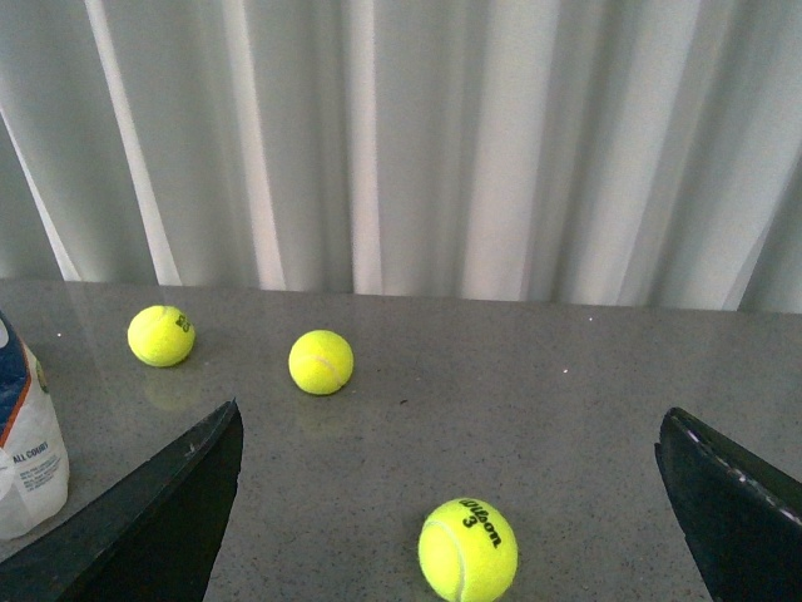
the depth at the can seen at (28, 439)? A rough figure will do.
36 centimetres
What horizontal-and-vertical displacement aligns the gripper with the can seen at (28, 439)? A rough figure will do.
Left 28 centimetres, down 19 centimetres
